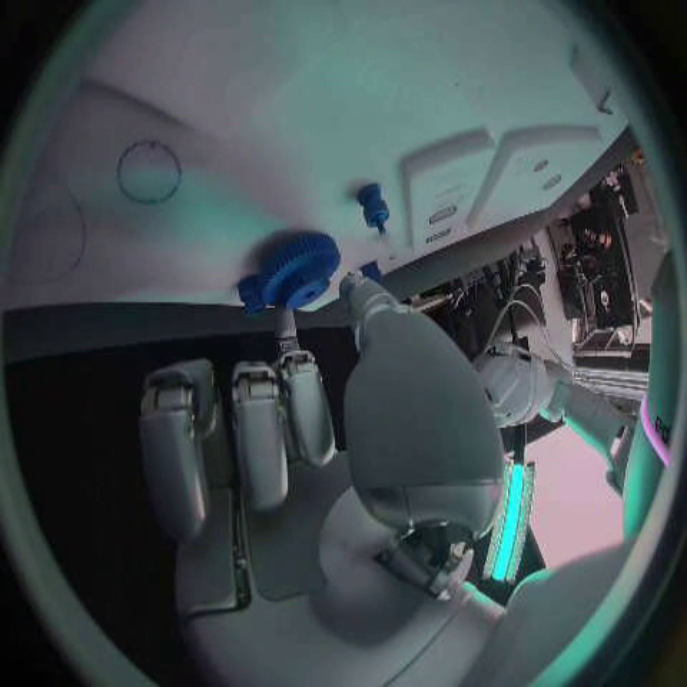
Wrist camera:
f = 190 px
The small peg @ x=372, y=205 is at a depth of 9 cm.
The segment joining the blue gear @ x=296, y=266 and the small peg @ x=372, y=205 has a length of 6 cm.
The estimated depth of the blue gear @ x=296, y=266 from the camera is 12 cm.
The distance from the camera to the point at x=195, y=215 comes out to 6 cm.
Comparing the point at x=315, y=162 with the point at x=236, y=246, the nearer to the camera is the point at x=315, y=162.
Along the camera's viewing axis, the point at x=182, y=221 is 6 cm out.
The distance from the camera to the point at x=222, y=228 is 8 cm.
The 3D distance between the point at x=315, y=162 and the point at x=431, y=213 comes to 10 cm.
